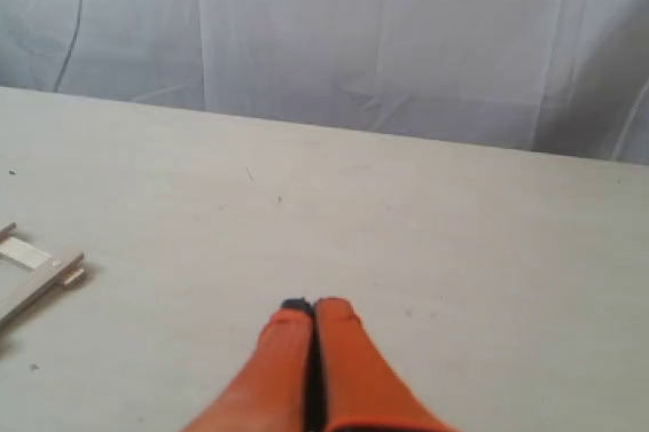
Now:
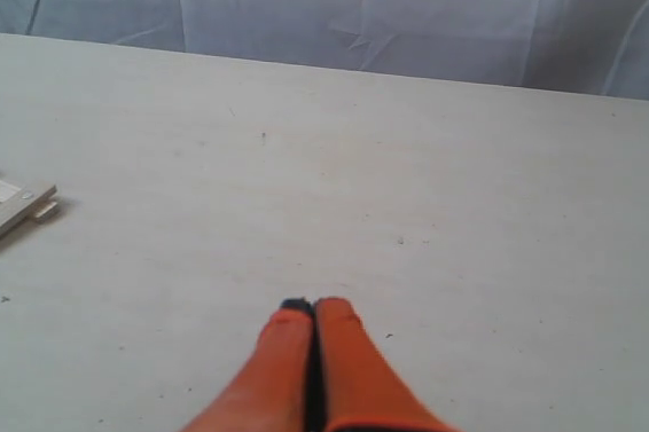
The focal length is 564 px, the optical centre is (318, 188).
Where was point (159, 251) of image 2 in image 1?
[180, 320]
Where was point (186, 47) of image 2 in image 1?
[206, 106]
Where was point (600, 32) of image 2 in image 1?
[607, 101]
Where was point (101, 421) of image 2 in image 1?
out of view
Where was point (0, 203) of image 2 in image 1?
[32, 269]
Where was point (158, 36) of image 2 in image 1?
[181, 93]
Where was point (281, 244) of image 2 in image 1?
hidden
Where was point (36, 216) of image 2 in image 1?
[64, 282]
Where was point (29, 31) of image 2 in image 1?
[57, 88]
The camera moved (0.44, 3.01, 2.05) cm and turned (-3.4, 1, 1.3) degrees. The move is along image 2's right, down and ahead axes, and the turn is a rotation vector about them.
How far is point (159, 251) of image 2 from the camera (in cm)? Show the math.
In image 1: (180, 320)
Lens distortion: small
With the camera's turn undone = (180, 320) rotated by (3.4, -1, -1.3) degrees = (174, 289)
Disparity in y = 289 − 251 = 38 px
Pixels from centre = 289 − 188 = 101 px
Depth = (focal length × move down − pixels from centre × move ahead) ÷ disparity = (564 × 3.01 − 101 × 2.05) ÷ 38 = (1697.64 − 207.05) ÷ 38 = 1490.59 ÷ 38 = 39.2 cm
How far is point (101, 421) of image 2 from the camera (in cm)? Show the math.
In image 1: out of view, so can't triangulate
Estimated depth ≈ 28.4 cm
